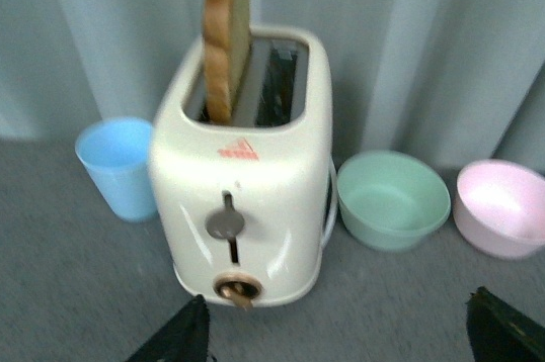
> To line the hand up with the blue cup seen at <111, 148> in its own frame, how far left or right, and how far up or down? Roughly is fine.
Left by 0.20 m; down by 0.08 m.
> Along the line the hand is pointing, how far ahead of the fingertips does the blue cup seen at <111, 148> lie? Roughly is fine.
Around 0.33 m.
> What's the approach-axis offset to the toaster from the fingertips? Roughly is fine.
Around 0.16 m.
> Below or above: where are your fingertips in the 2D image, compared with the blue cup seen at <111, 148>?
Below.
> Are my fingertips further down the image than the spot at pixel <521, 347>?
No.
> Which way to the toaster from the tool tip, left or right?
Left.
